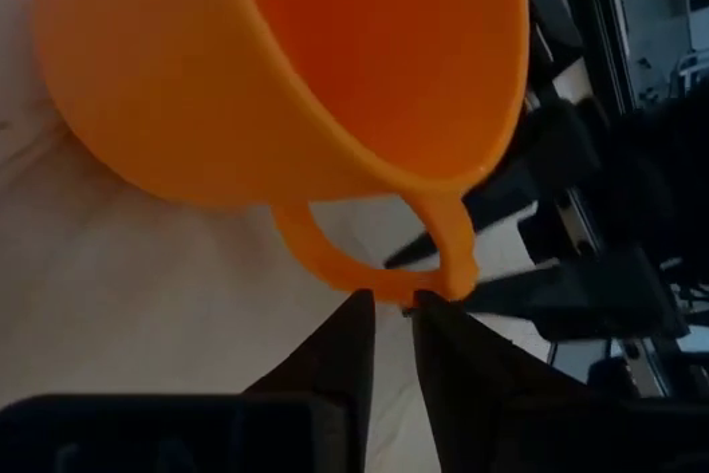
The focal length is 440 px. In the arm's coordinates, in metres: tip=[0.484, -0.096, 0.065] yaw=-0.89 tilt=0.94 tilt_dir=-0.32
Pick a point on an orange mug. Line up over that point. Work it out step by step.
Orange mug: pixel (283, 98)
Going straight down, the gripper lands at: (247, 303)
Gap right in the picture ~ -0.050 m, ignoring height (the point only appears right of the landing spot because of the viewpoint)
Gap up in the picture ~ 0.035 m
Picture right, in the arm's axes = (cos(yaw), sin(yaw)) = (cos(-0.89), sin(-0.89)) = (0.629, -0.777)
Picture up, in the arm's axes = (-sin(yaw), cos(yaw)) = (0.777, 0.629)
Move = gap right * picture right + gap up * picture up = -0.050 * (0.629, -0.777) + 0.035 * (0.777, 0.629) = (-0.004, 0.061) m
Target = tip + move = (0.484, -0.096) + (-0.004, 0.061) = (0.480, -0.035) m
Distance to move = sqrt((-0.004)**2 + 0.061**2) = 0.061 m
Lined up already (within 0.02 m)? 0.061 >= 0.02, so no
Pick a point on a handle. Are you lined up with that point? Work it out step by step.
Handle: pixel (349, 276)
Going straight down, the gripper lands at: (247, 303)
Gap right in the picture ~ 0.008 m
Gap up in the picture ~ 0.009 m
Picture right, in the arm's axes = (cos(yaw), sin(yaw)) = (cos(-0.89), sin(-0.89)) = (0.629, -0.777)
Picture up, in the arm's axes = (-sin(yaw), cos(yaw)) = (0.777, 0.629)
Move = gap right * picture right + gap up * picture up = 0.008 * (0.629, -0.777) + 0.009 * (0.777, 0.629) = (0.012, -0.001) m
Target = tip + move = (0.484, -0.096) + (0.012, -0.001) = (0.496, -0.097) m
Distance to move = sqrt(0.012**2 + (-0.001)**2) = 0.012 m
Lined up (within 0.02 m)? 0.012 < 0.02, so yes
